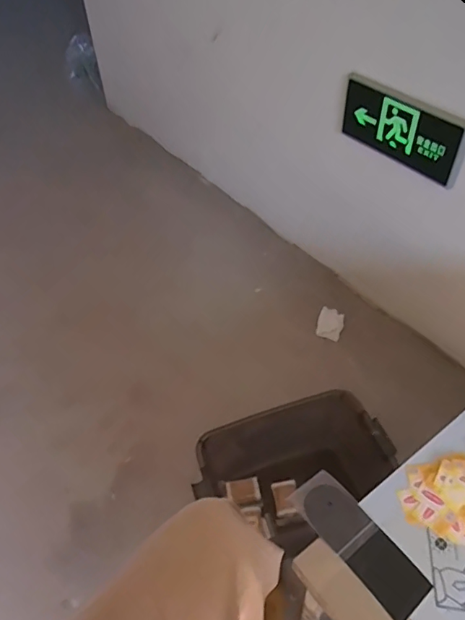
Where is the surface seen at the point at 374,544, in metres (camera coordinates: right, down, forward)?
(0.172, 0.285, 0.593)

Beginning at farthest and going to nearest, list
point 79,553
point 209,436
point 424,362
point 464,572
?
point 424,362 > point 79,553 > point 209,436 > point 464,572

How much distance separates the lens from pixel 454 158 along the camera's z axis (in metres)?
1.074

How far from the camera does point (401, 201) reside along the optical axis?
1.504 meters

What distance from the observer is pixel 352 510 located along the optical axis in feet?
2.027

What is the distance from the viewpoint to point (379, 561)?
58.1 centimetres

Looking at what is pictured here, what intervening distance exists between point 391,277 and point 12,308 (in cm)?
121.0

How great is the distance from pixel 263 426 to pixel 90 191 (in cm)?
100.3

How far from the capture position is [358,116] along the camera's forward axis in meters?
1.256

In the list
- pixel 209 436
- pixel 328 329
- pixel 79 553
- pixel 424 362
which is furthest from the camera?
pixel 328 329

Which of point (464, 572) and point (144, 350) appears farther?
point (144, 350)

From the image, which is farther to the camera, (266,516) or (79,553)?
(79,553)

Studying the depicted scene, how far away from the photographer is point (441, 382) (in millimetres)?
1271

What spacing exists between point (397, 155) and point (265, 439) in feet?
2.518

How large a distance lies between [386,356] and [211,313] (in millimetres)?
661

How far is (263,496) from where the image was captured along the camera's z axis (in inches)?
42.80

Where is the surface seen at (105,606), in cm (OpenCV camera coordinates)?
(-12.4, 28.9, 48.2)

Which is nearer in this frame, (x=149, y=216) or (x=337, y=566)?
(x=337, y=566)

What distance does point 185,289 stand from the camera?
1768 mm

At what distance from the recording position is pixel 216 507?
0.597 metres

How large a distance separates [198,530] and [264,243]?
4.457 ft

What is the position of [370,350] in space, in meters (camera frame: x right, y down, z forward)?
(0.393, 0.116, 1.390)

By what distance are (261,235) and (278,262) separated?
0.189m
